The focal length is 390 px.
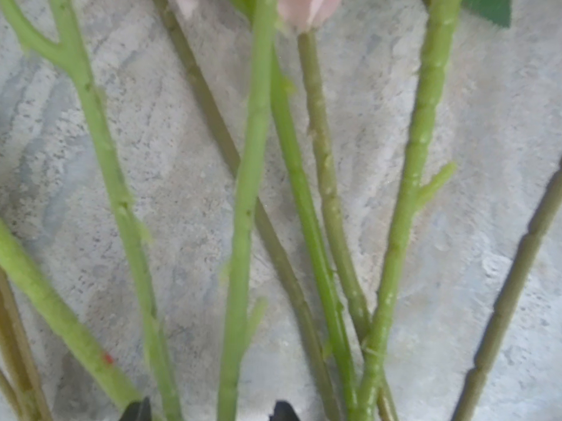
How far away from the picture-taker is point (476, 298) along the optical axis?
5.42 inches

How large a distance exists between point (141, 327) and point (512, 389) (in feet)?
0.387

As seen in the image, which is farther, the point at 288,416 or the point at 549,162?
the point at 549,162

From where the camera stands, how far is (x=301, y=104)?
0.401 ft

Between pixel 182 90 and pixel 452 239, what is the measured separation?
0.309 ft

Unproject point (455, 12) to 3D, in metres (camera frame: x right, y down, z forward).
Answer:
(0.043, -0.048, 0.110)

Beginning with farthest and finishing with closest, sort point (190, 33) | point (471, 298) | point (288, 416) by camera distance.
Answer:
point (471, 298)
point (190, 33)
point (288, 416)

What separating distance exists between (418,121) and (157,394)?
103mm

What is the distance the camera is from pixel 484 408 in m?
0.139

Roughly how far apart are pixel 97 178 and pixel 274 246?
5.6cm

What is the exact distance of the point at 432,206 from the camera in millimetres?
133

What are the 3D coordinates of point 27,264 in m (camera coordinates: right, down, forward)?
(-0.064, 0.013, 0.090)

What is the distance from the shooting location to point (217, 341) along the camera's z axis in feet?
0.389

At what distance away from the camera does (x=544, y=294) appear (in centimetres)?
14.3

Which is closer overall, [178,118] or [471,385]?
[178,118]

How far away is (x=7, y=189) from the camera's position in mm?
103

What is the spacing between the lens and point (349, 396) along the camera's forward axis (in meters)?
0.123

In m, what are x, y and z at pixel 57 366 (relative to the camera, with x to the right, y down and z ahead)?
(-0.066, 0.043, 0.108)

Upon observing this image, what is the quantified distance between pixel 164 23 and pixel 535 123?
11.9 cm

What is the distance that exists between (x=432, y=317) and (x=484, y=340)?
0.060 ft

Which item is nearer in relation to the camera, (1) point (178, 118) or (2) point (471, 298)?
(1) point (178, 118)

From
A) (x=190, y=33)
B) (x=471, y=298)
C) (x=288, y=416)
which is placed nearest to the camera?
(x=288, y=416)

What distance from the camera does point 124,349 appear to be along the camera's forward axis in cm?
11.2
